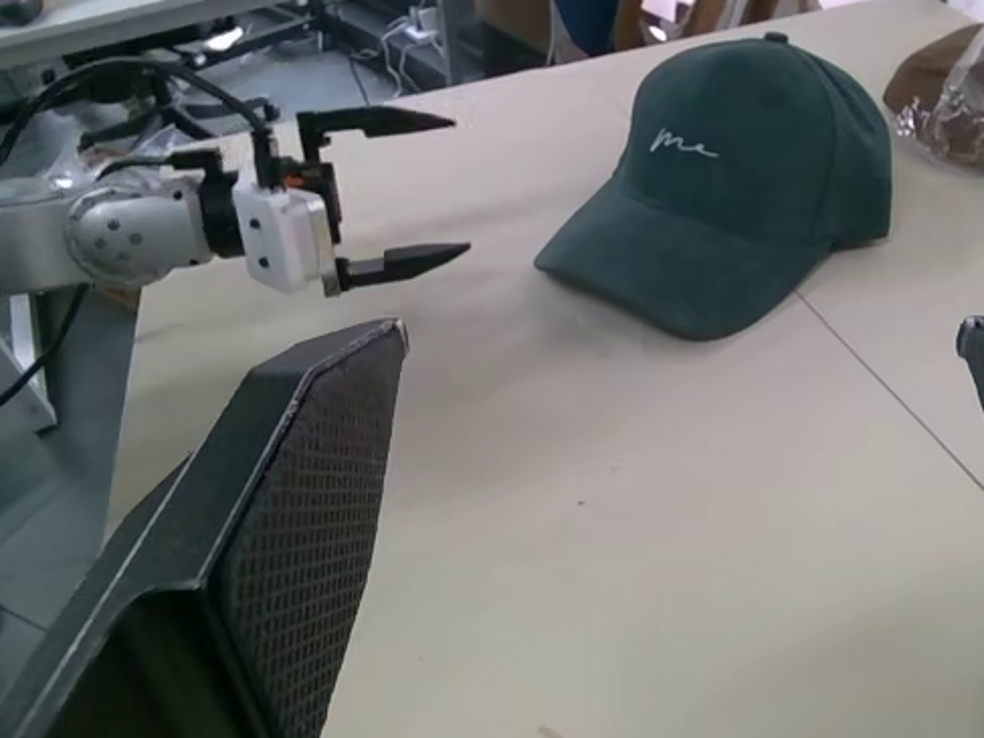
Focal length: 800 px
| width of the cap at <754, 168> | 0.151 m |
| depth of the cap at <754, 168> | 0.482 m |
